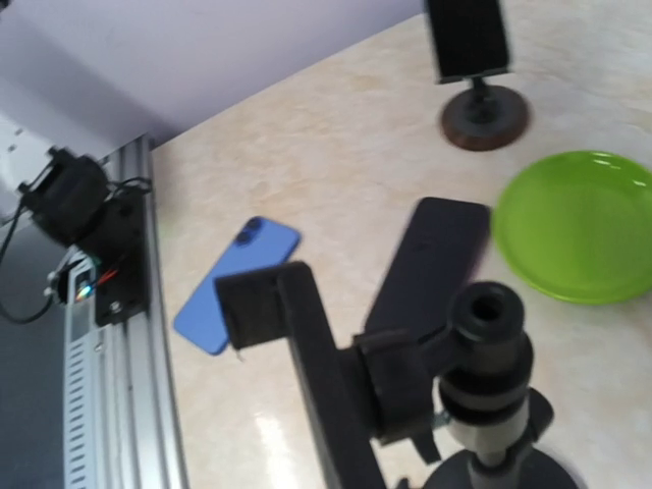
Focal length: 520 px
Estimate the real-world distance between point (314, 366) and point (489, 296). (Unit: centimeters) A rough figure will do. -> 5
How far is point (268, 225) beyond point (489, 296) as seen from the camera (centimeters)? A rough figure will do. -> 40
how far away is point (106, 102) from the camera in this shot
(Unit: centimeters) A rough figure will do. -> 69
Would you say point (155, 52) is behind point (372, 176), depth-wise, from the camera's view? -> yes
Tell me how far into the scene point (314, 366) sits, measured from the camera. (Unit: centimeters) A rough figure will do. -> 11
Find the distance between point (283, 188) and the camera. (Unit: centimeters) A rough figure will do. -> 56
